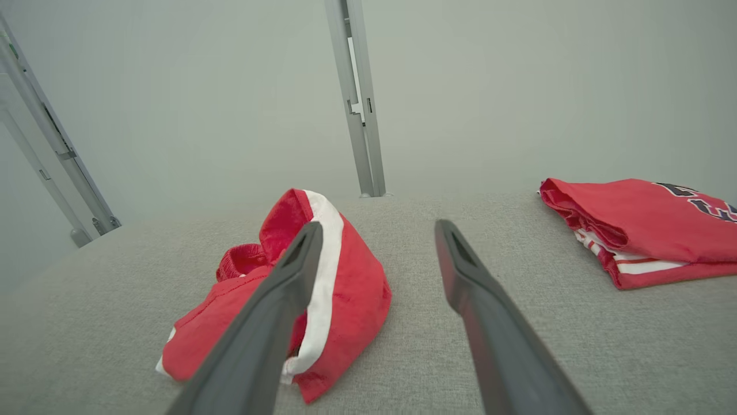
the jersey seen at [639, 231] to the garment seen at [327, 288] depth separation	3.5 centimeters
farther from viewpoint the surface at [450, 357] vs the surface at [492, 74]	the surface at [492, 74]
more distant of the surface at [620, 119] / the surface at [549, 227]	the surface at [620, 119]
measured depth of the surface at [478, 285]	7.7 centimeters
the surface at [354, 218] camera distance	43.5 centimeters
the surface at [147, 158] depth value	92.4 centimeters
